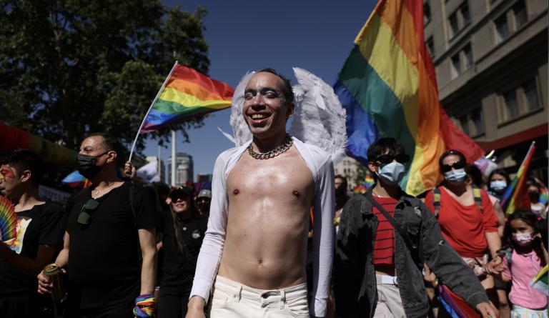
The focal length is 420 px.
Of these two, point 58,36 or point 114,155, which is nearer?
point 114,155

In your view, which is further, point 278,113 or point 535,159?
point 535,159

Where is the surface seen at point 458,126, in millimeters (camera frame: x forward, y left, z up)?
(26422, -11566, 2066)

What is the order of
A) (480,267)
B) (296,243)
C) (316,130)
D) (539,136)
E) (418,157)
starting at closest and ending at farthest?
(296,243) < (316,130) < (480,267) < (418,157) < (539,136)

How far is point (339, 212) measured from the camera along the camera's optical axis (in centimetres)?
650

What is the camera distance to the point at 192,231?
16.3 ft

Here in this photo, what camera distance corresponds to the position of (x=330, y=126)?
311 centimetres

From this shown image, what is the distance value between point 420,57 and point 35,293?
225 inches

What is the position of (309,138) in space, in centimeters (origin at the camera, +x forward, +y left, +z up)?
(308, -26, 15)

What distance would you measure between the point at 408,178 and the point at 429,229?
2.69m

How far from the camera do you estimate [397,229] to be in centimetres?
307

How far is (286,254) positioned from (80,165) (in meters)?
1.96

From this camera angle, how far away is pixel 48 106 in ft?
57.2

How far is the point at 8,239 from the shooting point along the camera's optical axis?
2992mm

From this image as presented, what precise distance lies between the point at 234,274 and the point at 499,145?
62.2 feet

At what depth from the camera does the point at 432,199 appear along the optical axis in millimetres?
4441

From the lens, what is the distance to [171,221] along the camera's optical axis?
15.8 feet

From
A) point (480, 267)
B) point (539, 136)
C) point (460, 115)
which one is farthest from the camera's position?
point (460, 115)

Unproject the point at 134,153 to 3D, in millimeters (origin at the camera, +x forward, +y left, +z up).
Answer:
(17078, 5676, 203)

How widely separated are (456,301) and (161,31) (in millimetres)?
16589

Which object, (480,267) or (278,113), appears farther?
(480,267)

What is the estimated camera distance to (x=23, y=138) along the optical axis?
783 centimetres

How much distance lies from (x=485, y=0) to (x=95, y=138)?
24.3 meters
